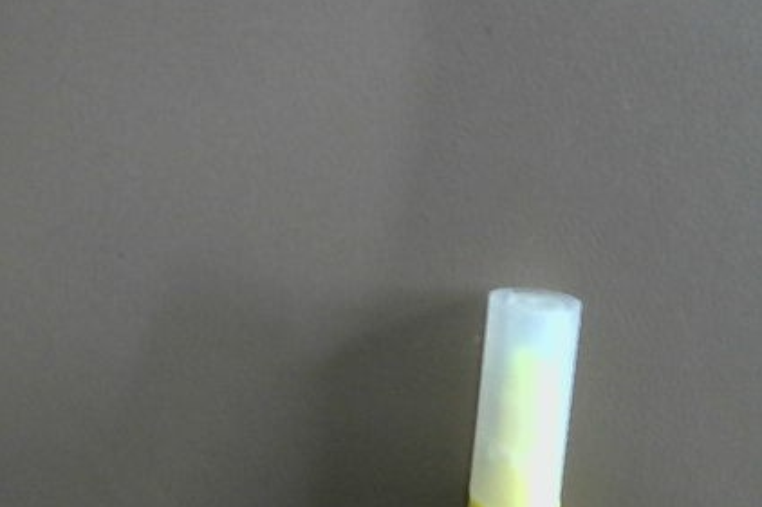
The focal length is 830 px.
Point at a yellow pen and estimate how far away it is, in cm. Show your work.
Location: (533, 323)
Edges: (474, 455), (562, 464)
Size in the image = sqrt((562 - 474)^2 + (464 - 455)^2) = 88 px
True size: about 1.5 cm
Depth = focal length * true size / size in the image = 830 * 1.5 / 88 = 14.1 cm
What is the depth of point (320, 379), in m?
0.147
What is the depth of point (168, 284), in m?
0.144
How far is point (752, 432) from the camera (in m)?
0.149
